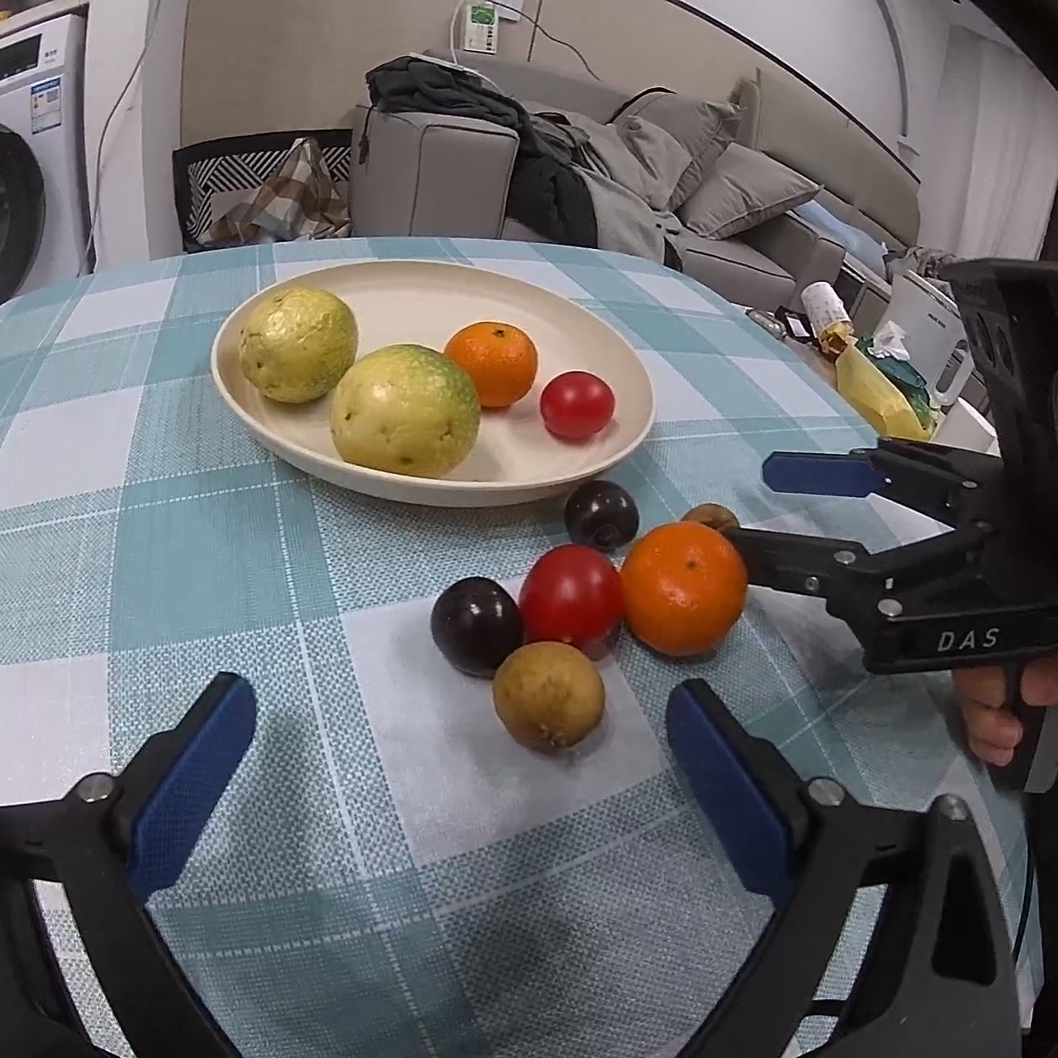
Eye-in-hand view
Operator: If the box drawn around the green-yellow fruit at (404, 411) is expanded until it covers the red tomato at (573, 590) too, which vertical edge of the box stays where it was, the left or right one?
Robot: Left.
Operator: If the green-yellow fruit at (404, 411) were packed so it is in the same image column as the small orange at (682, 575), would that mean pushing it right?
Robot: Yes.
